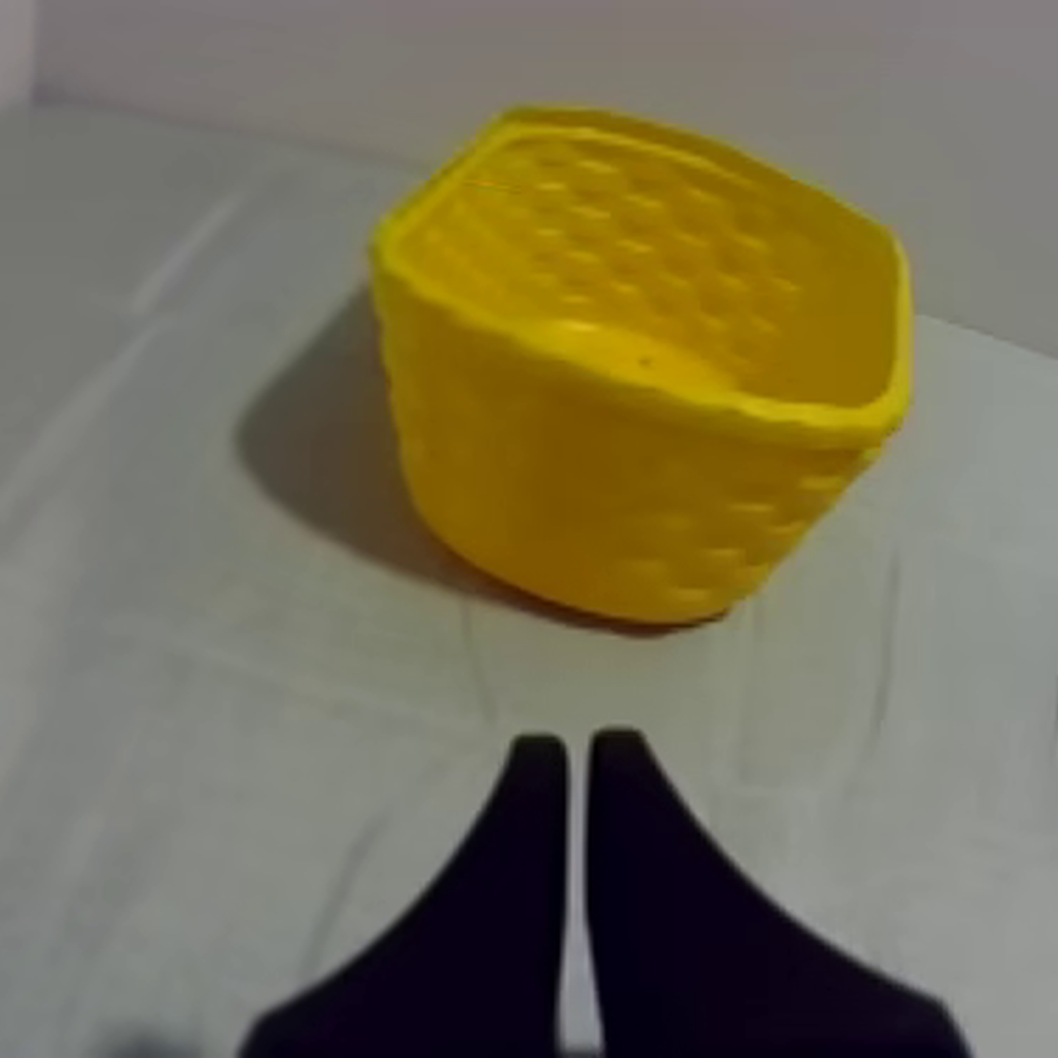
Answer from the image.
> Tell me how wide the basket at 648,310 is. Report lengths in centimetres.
roughly 17.4 centimetres
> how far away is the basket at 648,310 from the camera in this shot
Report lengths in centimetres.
Estimated at 54.1 centimetres.
